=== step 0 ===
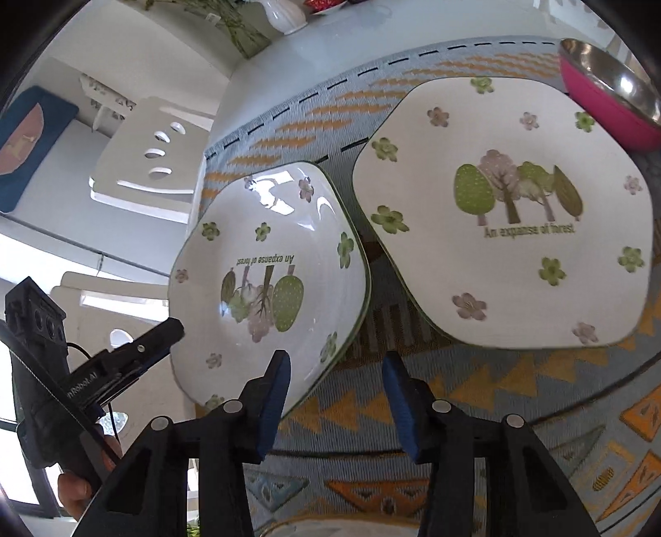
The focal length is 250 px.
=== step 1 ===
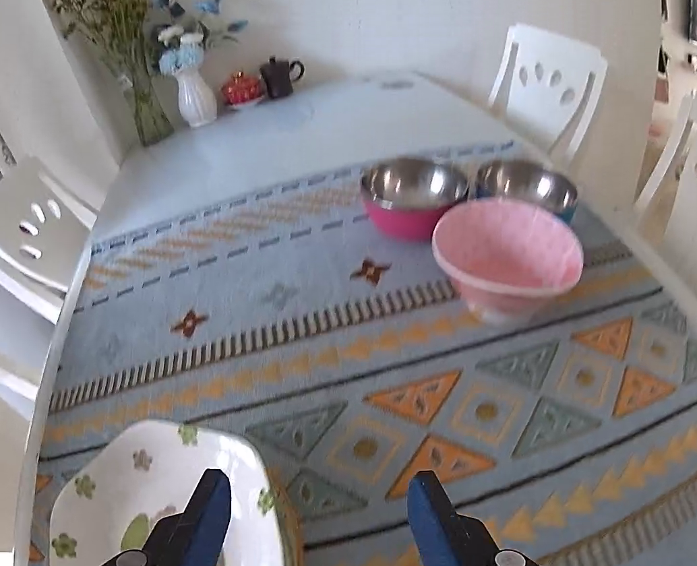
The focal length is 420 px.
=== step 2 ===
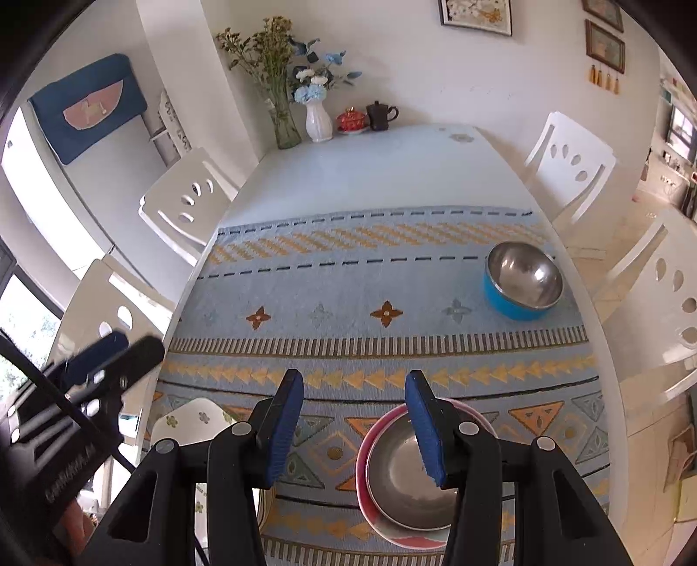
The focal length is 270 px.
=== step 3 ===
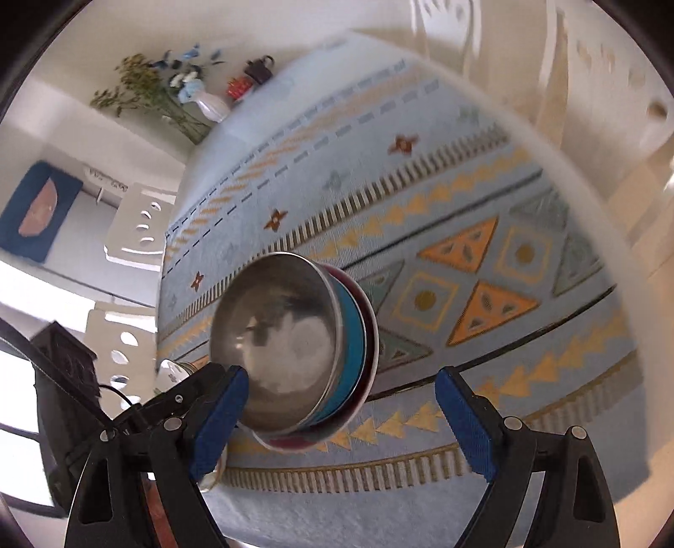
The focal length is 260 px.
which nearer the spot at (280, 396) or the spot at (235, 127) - The spot at (280, 396)
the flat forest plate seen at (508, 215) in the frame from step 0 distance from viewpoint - 0.116 m
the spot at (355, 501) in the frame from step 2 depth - 0.242 m
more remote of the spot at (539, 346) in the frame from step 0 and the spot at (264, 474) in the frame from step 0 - The spot at (264, 474) in the frame from step 0
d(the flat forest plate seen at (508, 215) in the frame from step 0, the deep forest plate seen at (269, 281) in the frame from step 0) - 0.166 m
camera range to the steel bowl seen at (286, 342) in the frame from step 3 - 0.180 m
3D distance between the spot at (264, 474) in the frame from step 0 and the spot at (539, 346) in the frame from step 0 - 0.201 m
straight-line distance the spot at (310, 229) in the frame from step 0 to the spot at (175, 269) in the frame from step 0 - 0.142 m
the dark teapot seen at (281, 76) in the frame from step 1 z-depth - 0.970 m
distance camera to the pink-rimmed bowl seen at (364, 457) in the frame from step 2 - 0.212 m
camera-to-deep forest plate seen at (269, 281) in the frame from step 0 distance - 0.183 m
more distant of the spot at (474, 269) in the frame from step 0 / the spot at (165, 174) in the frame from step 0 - The spot at (165, 174) in the frame from step 0
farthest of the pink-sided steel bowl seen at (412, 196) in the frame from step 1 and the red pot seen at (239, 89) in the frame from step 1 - The red pot
